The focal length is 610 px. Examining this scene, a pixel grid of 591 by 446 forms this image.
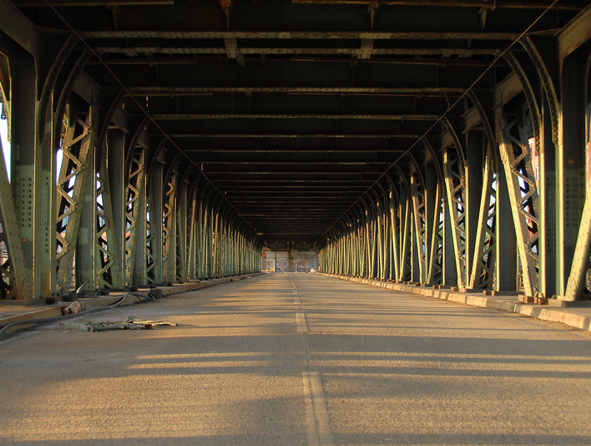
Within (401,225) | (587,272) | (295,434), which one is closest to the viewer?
(295,434)

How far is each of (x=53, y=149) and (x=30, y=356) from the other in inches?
265

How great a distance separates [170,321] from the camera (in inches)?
434

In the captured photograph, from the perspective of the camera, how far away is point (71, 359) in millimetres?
6922

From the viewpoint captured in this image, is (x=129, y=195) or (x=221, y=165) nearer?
(x=129, y=195)

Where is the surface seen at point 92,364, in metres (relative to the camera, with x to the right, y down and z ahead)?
(-2.22, 1.55, 6.60)

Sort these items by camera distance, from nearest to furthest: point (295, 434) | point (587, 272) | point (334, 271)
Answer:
point (295, 434) < point (587, 272) < point (334, 271)

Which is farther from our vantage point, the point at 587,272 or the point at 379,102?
the point at 379,102

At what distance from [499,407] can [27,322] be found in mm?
8071

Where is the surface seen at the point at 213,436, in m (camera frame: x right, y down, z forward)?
(-0.54, 1.39, 3.92)

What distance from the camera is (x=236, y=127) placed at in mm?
21719

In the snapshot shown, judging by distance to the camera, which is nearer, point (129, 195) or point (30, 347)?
point (30, 347)

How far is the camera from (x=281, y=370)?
241 inches

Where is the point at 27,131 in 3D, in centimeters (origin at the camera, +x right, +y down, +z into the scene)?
(-531, -181, 1209)

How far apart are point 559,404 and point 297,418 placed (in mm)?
2082

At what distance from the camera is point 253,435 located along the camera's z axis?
3932mm

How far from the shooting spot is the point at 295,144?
78.7 ft

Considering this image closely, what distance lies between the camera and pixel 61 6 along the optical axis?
12.0 metres

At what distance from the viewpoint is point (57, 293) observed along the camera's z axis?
1308 centimetres

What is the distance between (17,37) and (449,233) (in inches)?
590

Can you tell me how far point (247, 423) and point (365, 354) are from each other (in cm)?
312

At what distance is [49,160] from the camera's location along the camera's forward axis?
1254cm

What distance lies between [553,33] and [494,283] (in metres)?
7.61
